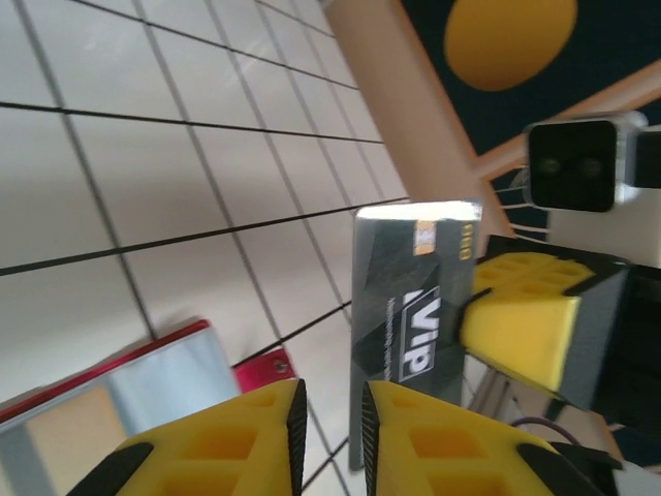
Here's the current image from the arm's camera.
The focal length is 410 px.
### How far are the fingers' ends from the dark card @ x=413, y=331 in inches?
1.9

